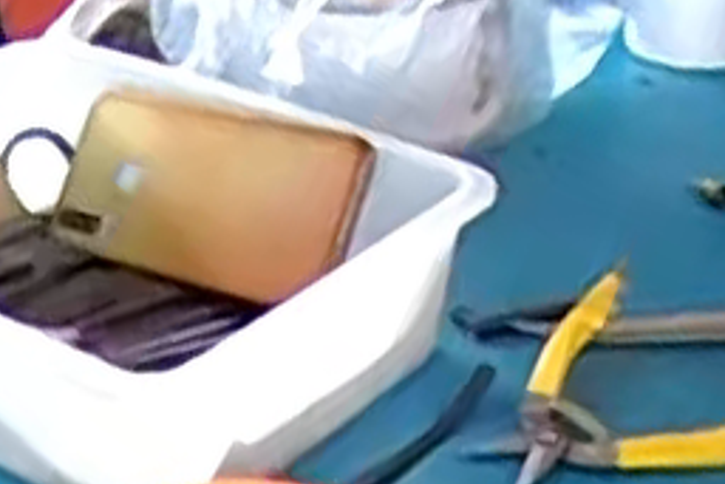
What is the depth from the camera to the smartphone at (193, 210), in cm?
74.9
